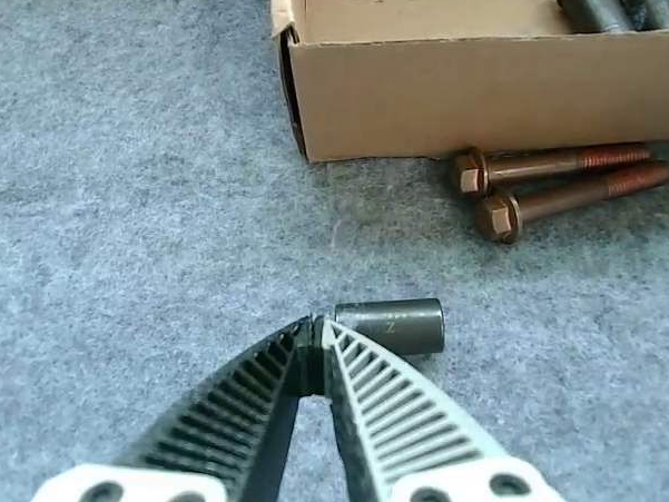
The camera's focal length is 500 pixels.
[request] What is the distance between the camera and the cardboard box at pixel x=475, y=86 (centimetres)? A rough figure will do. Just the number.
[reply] 15
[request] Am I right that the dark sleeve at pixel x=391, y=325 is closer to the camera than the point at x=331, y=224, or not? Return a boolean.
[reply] True
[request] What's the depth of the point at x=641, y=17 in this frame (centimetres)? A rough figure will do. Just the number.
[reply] 20
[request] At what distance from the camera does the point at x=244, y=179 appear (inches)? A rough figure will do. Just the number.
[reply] 8
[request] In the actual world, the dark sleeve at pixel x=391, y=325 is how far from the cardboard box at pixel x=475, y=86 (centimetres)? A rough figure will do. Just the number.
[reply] 8
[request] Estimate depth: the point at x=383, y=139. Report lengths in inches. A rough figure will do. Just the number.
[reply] 7
